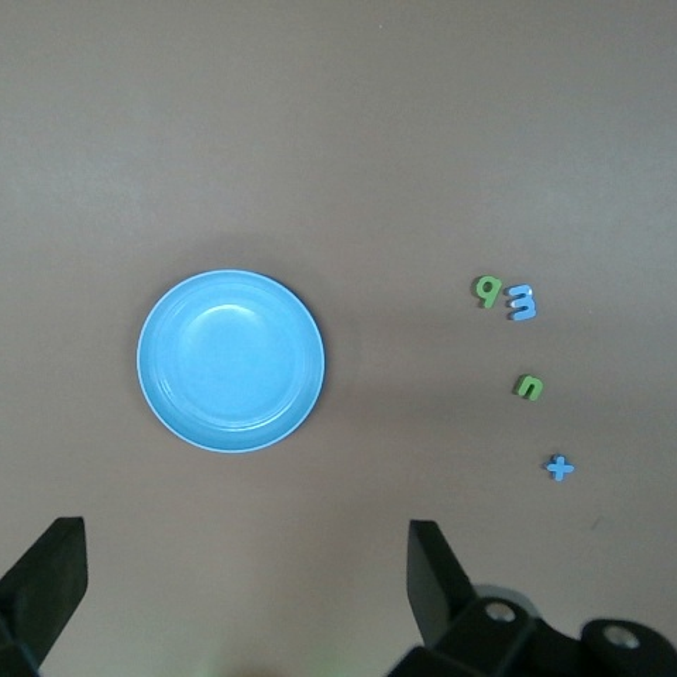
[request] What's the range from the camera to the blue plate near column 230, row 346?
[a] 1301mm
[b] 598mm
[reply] [b]
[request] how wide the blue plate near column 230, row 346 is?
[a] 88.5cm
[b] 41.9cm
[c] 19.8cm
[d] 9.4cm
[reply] [c]
